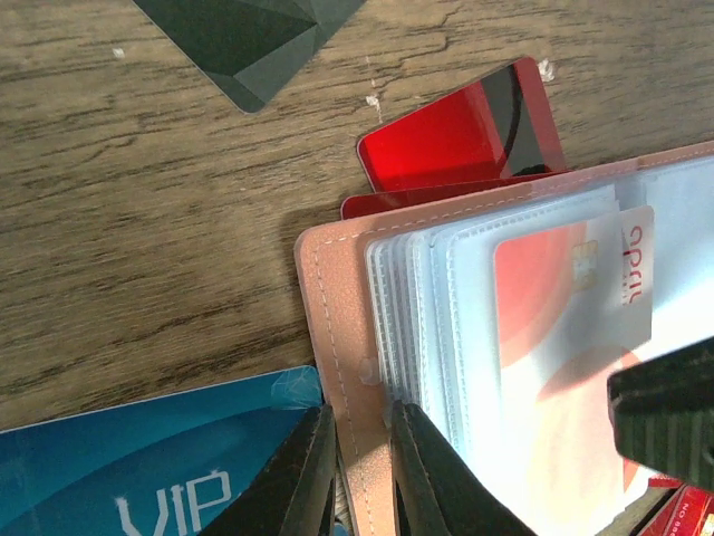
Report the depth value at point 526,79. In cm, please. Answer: about 10.8 centimeters
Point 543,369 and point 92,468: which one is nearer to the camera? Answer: point 92,468
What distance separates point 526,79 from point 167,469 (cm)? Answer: about 12.0 centimeters
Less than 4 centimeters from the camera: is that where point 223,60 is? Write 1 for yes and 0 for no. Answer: 0
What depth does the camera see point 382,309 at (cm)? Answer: about 9.1 centimeters
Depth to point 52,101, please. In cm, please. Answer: about 7.1 centimeters
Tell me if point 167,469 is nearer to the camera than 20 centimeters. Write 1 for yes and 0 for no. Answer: 1
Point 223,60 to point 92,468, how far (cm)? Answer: about 7.9 centimeters
